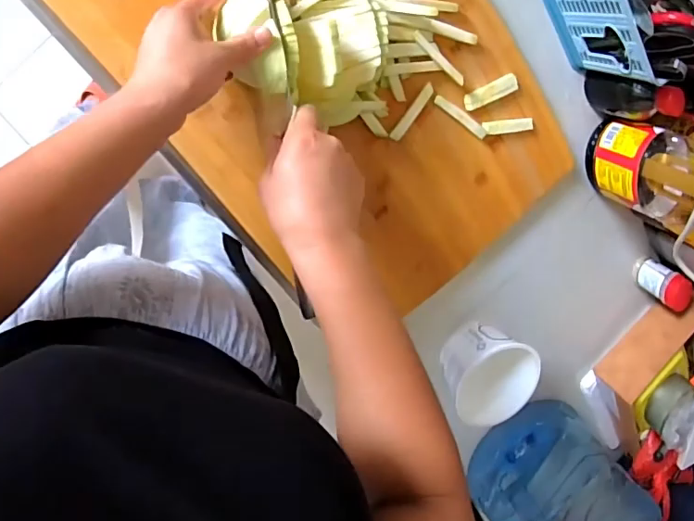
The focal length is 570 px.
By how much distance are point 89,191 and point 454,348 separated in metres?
0.480

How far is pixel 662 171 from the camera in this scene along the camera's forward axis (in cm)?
56.8

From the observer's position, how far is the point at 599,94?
2.059ft

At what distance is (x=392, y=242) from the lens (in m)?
0.618

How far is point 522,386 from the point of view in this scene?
678 mm

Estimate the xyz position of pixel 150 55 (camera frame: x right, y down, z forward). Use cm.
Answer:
(-13.3, -14.4, 36.0)

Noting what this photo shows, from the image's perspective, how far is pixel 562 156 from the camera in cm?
65.3

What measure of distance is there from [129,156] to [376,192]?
0.964 feet

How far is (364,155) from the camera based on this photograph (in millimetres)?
568

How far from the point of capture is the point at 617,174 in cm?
61.6

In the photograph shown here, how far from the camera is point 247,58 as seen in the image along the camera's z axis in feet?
1.311

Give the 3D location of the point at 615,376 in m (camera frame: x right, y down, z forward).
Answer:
(0.404, 0.171, 0.757)

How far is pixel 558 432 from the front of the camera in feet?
2.650

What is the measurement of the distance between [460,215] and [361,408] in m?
0.299

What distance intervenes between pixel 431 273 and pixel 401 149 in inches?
6.22

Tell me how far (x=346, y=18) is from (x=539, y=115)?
0.890 ft

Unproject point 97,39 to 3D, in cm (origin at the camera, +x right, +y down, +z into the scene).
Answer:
(-22.0, -20.1, 44.9)

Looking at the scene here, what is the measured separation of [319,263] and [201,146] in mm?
181
